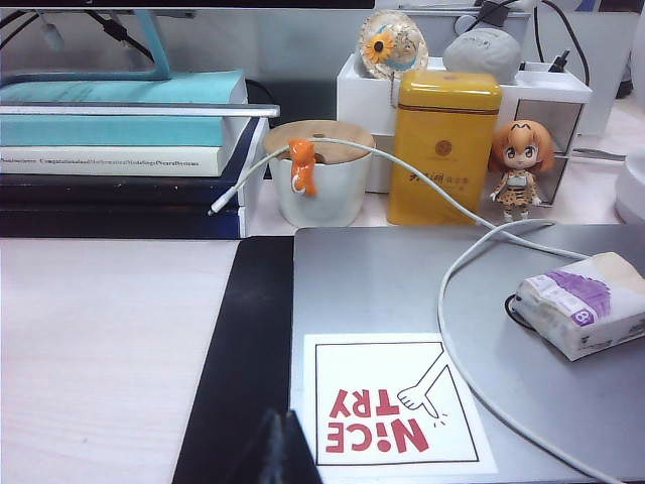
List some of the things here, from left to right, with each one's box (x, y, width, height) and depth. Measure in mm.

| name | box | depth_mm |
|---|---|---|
| book | [0, 70, 247, 76] | 496 |
| book | [0, 119, 268, 87] | 406 |
| book | [0, 118, 249, 58] | 416 |
| book | [0, 118, 268, 121] | 410 |
| white cup | [269, 153, 102, 75] | 415 |
| orange cat figurine | [289, 138, 28, 58] | 371 |
| silver laptop | [290, 225, 355, 258] | 334 |
| white square sticker | [303, 334, 194, 142] | 244 |
| white desk organizer | [337, 53, 255, 153] | 419 |
| yellow tin box | [387, 71, 114, 154] | 385 |
| anime figurine | [489, 120, 64, 102] | 403 |
| tissue packet | [512, 252, 133, 109] | 265 |
| white cable | [569, 155, 56, 12] | 590 |

